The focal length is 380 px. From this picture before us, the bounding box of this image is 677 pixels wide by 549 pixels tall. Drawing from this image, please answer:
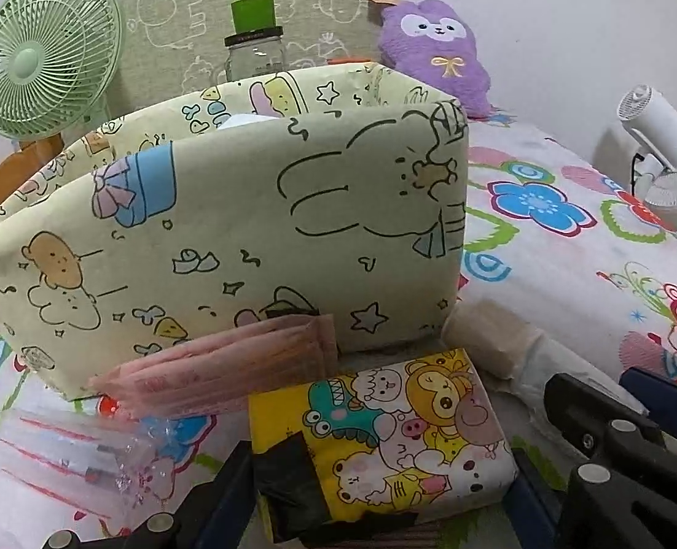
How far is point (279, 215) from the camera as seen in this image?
106mm

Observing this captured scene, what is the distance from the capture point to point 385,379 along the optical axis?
11.3 centimetres

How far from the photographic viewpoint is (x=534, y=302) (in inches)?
6.57

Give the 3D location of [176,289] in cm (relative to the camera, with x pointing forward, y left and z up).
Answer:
(11.6, 5.3, -0.3)

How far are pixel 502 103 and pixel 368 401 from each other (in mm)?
650

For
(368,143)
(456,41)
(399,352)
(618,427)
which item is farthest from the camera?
(456,41)

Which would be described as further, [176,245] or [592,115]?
[592,115]

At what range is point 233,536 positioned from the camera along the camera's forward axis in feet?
0.243

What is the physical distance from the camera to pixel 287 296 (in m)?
0.125

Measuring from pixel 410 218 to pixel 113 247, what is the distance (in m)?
0.091

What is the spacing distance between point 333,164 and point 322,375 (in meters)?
0.074

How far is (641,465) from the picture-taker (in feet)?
0.168

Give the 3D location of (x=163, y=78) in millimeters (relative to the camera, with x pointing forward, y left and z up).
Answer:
(504, 283, 327)

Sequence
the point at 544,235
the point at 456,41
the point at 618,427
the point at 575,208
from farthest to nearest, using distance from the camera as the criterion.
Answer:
the point at 456,41
the point at 575,208
the point at 544,235
the point at 618,427

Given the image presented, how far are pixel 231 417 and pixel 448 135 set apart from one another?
4.91 inches

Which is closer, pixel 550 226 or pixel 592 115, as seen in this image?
pixel 550 226

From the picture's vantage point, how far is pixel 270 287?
122mm

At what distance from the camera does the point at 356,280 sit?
0.124 metres

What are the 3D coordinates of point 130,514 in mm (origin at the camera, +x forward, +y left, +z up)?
(105, 82, -83)

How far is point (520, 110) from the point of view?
0.588 meters

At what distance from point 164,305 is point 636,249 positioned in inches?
10.77

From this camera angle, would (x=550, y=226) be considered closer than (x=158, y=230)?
No
